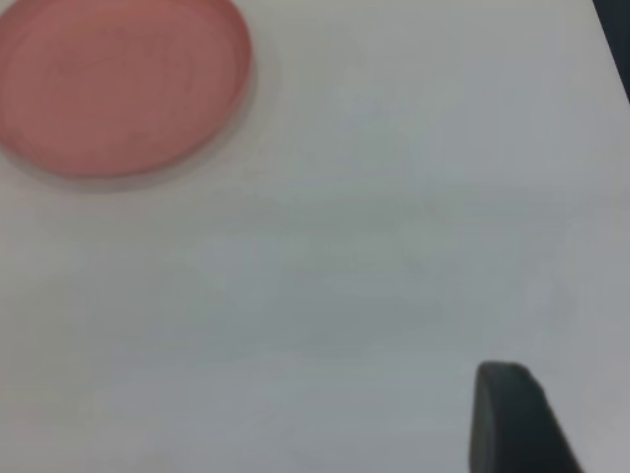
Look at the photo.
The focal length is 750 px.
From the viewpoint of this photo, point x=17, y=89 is 0.545 m away.
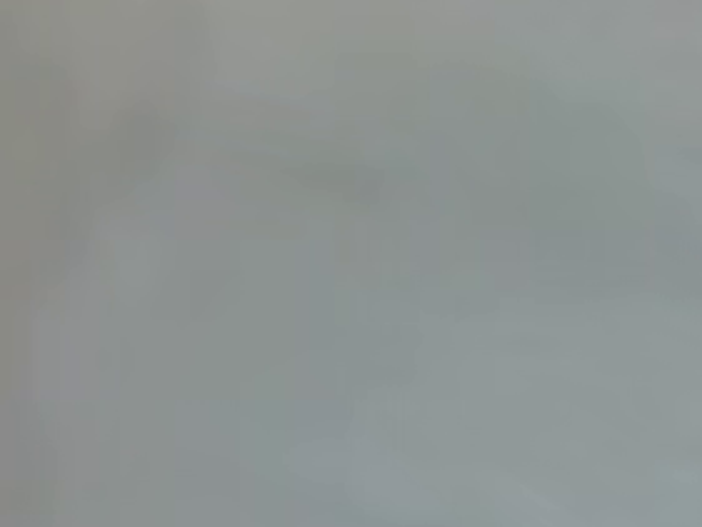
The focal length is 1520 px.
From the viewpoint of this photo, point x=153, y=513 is 0.464 m away.
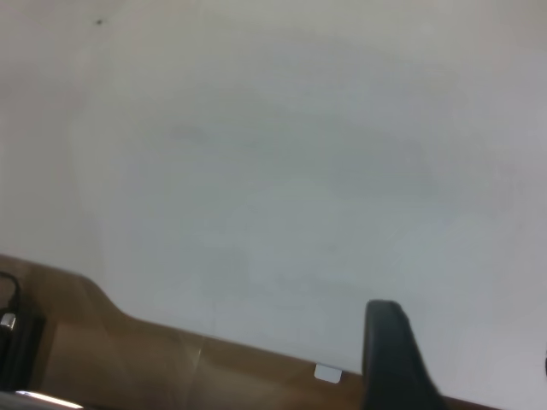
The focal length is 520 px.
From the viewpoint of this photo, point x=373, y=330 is 0.109 m away.
